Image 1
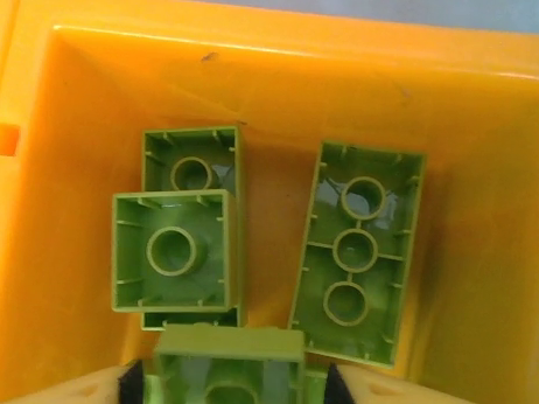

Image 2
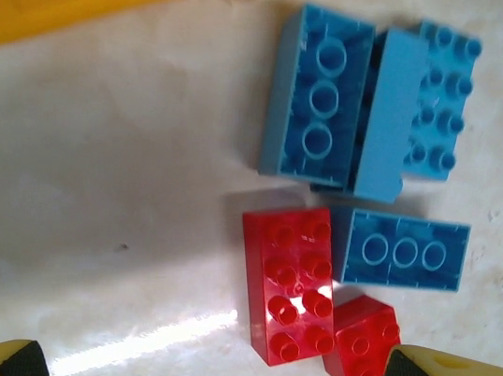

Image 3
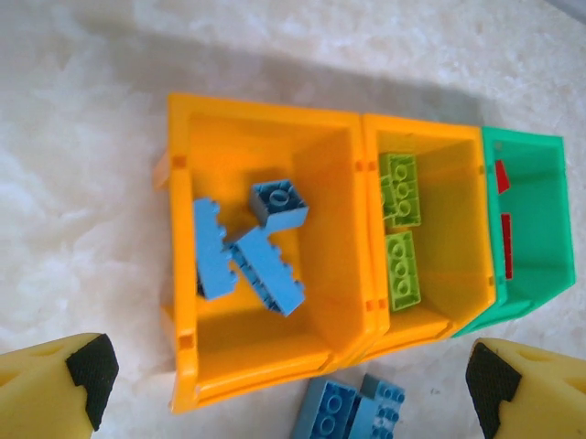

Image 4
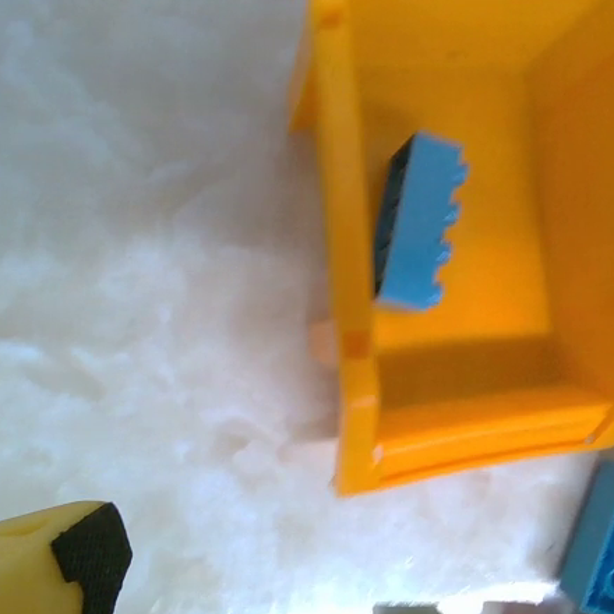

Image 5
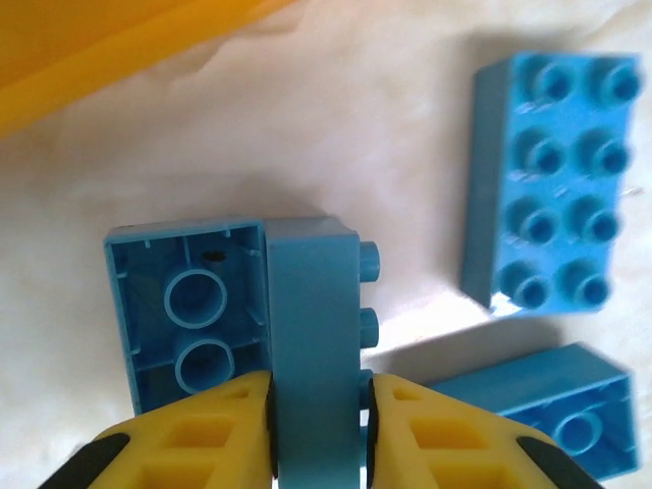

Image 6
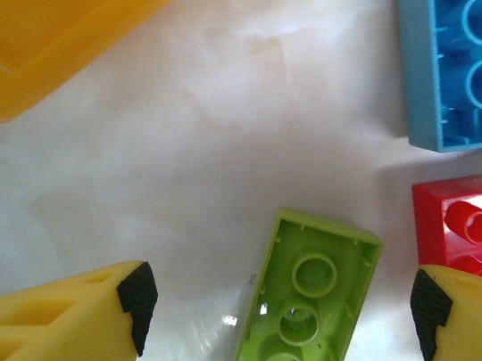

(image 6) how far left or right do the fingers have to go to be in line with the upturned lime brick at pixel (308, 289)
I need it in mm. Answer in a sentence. That's 8 mm to the right.
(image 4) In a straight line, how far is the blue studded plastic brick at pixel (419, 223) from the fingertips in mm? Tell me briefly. Roughly 130 mm.
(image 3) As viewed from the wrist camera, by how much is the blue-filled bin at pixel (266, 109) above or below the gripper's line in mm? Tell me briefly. Estimate: 41 mm up.
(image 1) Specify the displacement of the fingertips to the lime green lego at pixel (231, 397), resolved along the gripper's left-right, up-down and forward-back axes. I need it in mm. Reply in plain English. About 1 mm to the left, 5 mm down and 2 mm forward.
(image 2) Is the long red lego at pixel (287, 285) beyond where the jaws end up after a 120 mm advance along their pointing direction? no
